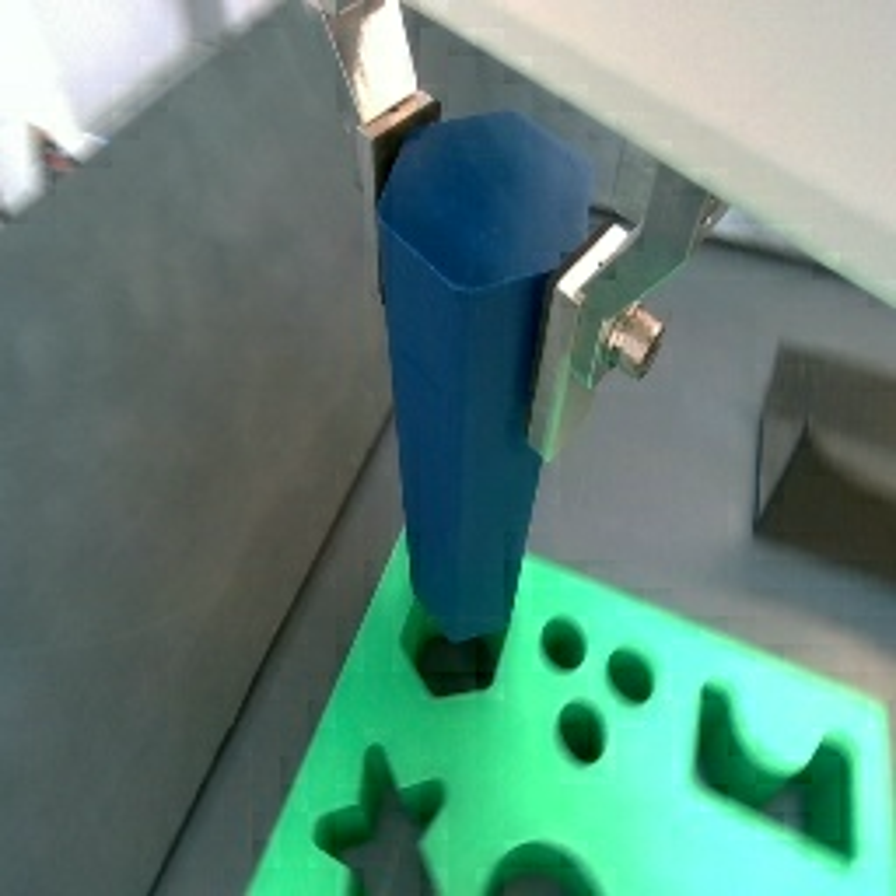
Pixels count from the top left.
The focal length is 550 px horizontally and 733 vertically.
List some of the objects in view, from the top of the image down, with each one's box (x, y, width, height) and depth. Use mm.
1. dark gray block: [0, 7, 388, 889]; 305 mm
2. dark gray block: [756, 346, 140, 238]; 362 mm
3. green shape sorter board: [252, 542, 644, 354]; 239 mm

